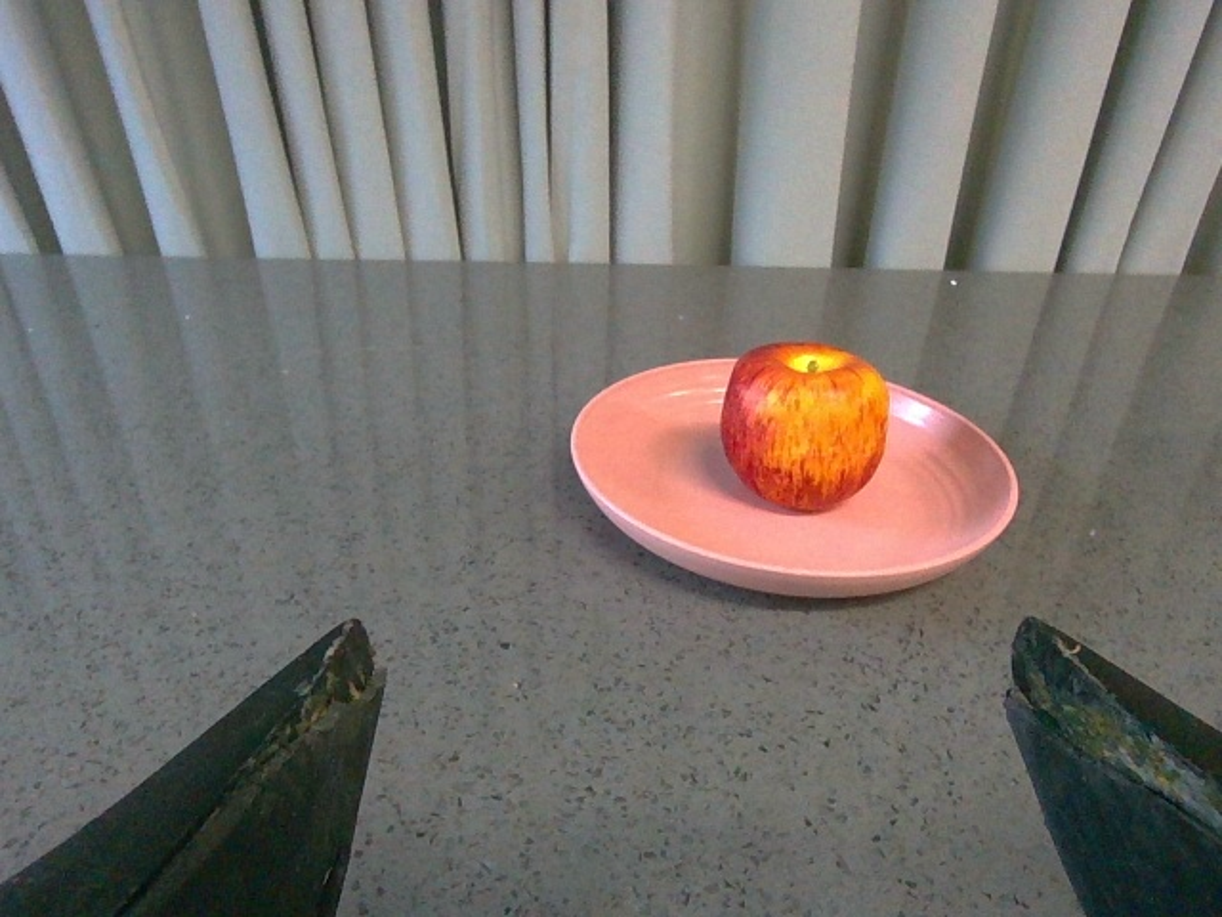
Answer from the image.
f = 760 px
<question>What depth does the camera see the shallow pink plate at?</question>
<answer>The camera is 341 mm from the shallow pink plate.</answer>
<question>The apple — how wide is it in reality?</question>
<answer>69 mm or so.</answer>
